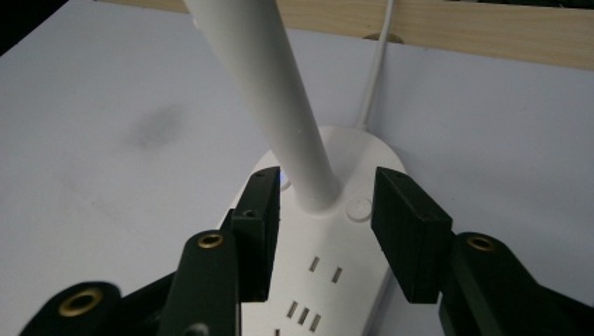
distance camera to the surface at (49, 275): 0.235 m
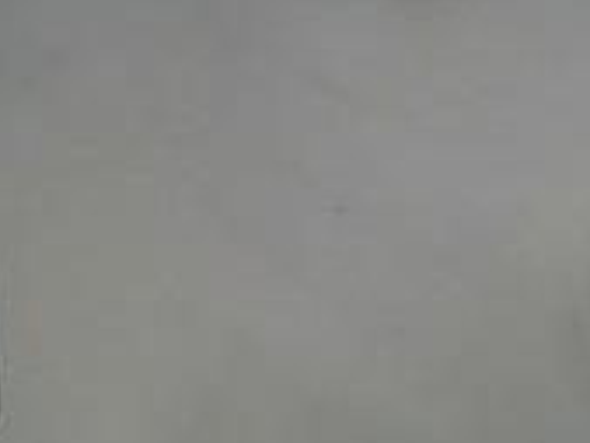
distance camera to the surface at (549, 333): 0.223 m
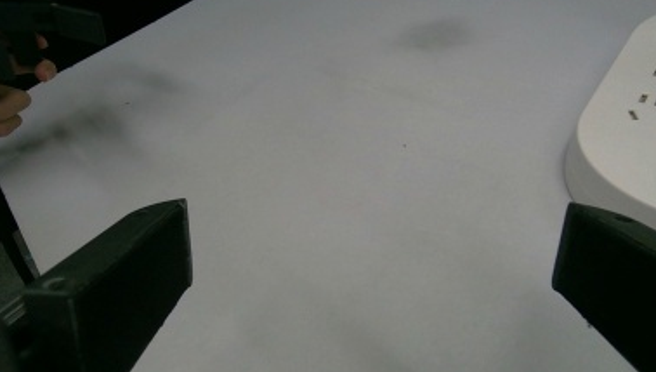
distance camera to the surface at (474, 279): 0.176 m
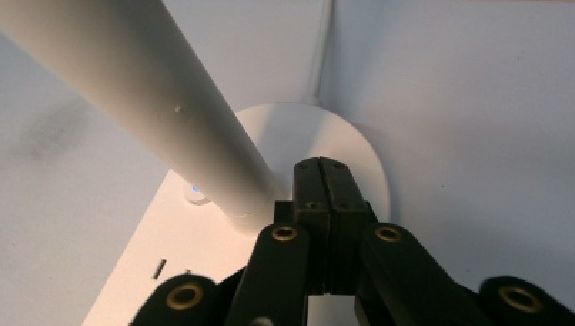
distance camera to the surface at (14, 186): 0.209 m
